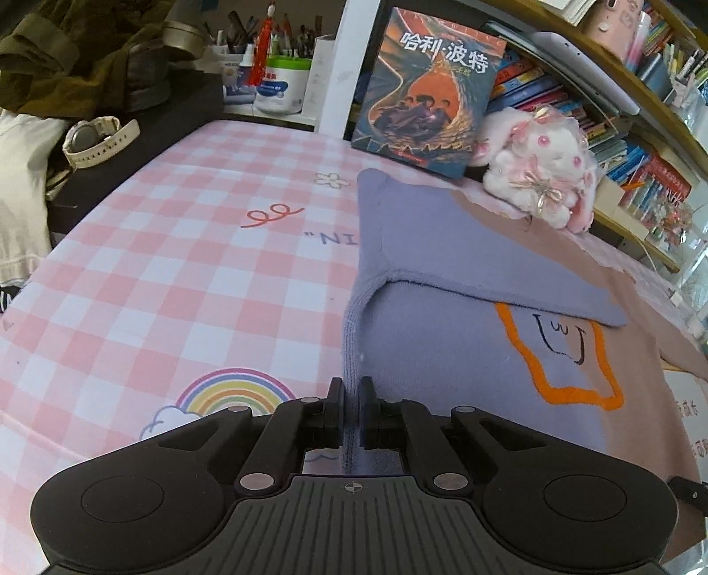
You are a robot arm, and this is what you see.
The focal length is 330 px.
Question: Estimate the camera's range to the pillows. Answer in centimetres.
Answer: pillows not found

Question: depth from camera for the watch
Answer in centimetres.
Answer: 24.1

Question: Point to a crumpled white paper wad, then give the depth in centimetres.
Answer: not in frame

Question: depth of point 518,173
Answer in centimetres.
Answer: 40.6

